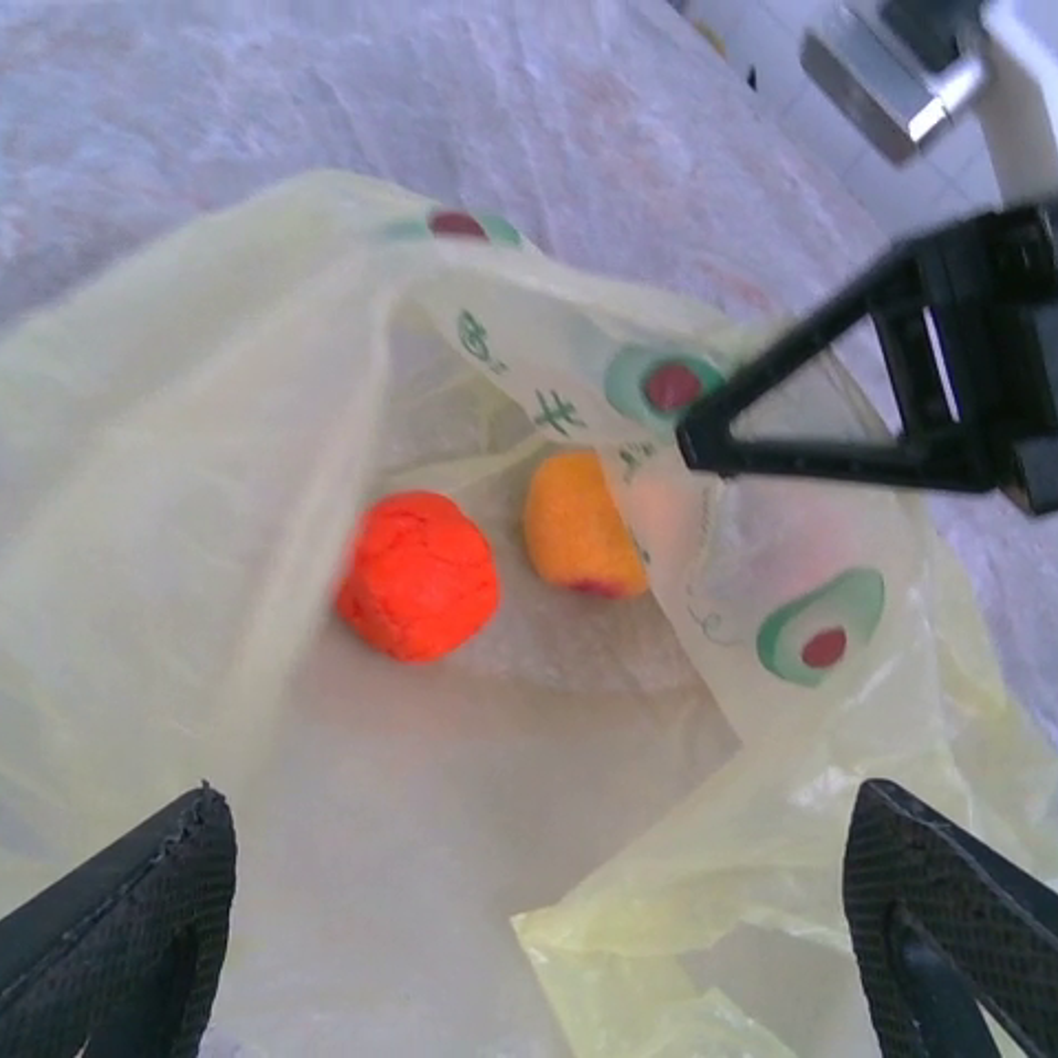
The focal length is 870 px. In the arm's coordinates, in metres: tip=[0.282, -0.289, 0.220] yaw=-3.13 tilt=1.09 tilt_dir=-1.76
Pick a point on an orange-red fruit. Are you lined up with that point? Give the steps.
Orange-red fruit: at (417, 574)
Going straight down, the gripper lands at: (292, 995)
Error right in the picture: about 0.018 m
Error up in the picture: about 0.126 m
Picture right, in the arm's axes = (cos(yaw), sin(yaw)) = (cos(-3.13), sin(-3.13)) = (-1.000, -0.012)
Picture up, in the arm's axes = (-sin(yaw), cos(yaw)) = (0.012, -1.000)
Move = error right * picture right + error up * picture up = 0.018 * (-1.000, -0.012) + 0.126 * (0.012, -1.000) = (-0.016, -0.126) m
Goal = tip + move = (0.282, -0.289) + (-0.016, -0.126) = (0.266, -0.415) m
Distance to move = sqrt((-0.016)^2 + (-0.126)^2) = 0.127 m
Lined up (within 0.02 m)? 0.127 >= 0.02, so no
